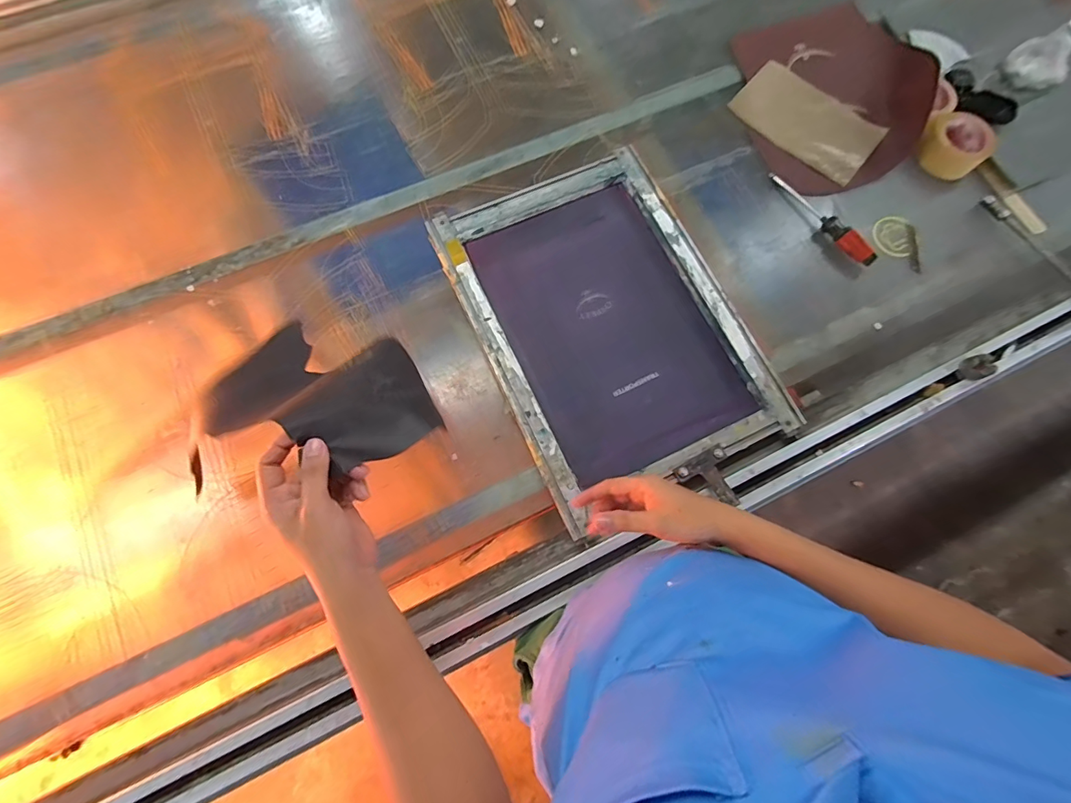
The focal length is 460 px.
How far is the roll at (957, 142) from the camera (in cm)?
83.4
